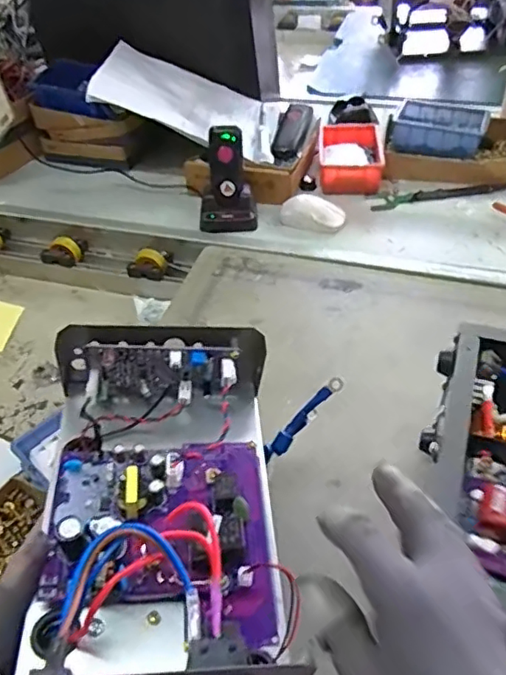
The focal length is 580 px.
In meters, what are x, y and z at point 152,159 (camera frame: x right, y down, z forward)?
(-0.175, -0.309, 0.998)

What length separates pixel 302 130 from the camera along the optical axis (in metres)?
0.947

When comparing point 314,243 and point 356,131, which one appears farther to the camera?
point 356,131

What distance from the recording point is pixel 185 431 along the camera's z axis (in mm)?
450

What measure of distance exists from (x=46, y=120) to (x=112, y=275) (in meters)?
0.317

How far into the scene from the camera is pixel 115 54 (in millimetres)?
917

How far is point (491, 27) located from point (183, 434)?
130.6 cm

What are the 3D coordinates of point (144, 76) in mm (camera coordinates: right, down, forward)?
(-175, -422, 923)

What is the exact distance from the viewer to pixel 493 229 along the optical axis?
816mm

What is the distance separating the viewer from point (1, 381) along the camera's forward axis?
0.769 m

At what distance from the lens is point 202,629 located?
285 mm

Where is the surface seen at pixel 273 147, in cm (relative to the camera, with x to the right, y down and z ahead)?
(3.3, -30.9, 93.2)

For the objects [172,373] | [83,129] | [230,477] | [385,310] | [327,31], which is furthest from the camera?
[327,31]

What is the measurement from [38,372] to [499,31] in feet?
3.995

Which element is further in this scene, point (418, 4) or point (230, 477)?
point (418, 4)

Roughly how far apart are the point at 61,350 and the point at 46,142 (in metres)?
0.683

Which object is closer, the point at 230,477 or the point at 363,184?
the point at 230,477

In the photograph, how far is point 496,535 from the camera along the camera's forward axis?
0.379 metres

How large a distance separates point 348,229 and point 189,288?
0.247 m

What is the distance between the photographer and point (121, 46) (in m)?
0.941

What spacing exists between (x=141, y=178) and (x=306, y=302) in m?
0.420

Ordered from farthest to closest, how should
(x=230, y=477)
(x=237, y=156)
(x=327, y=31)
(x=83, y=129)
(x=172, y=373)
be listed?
(x=327, y=31) → (x=83, y=129) → (x=237, y=156) → (x=172, y=373) → (x=230, y=477)

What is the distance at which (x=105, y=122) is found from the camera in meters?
0.922
